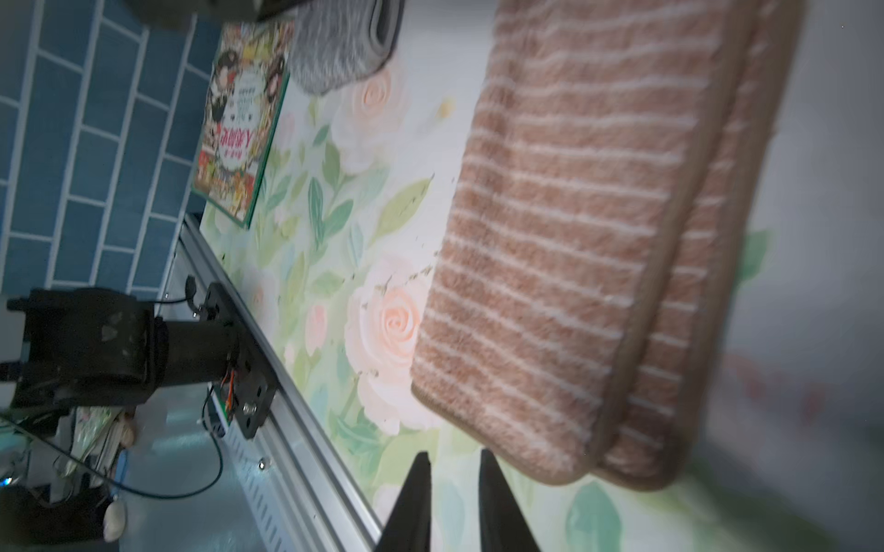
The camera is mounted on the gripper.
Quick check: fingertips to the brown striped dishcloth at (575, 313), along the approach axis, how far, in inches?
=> Estimated 2.4 inches.
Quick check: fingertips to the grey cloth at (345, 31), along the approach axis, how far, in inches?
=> Estimated 9.4 inches.
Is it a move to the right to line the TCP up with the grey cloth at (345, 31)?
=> nope
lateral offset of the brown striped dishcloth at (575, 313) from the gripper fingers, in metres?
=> Maybe 0.059 metres right.
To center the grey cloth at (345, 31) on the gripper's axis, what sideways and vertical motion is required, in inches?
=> Go 3.2 inches left and 5.8 inches up.
